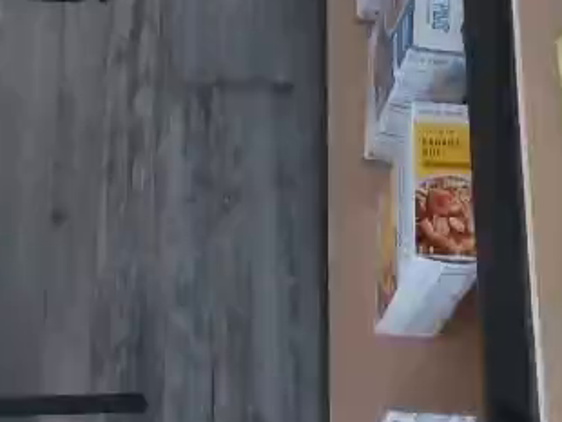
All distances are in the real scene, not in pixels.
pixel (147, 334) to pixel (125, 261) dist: 7.6 cm
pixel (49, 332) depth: 103.4 cm
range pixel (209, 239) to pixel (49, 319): 17.2 cm
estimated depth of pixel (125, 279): 105.3 cm
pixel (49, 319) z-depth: 103.8 cm
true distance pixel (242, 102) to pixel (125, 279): 22.0 cm
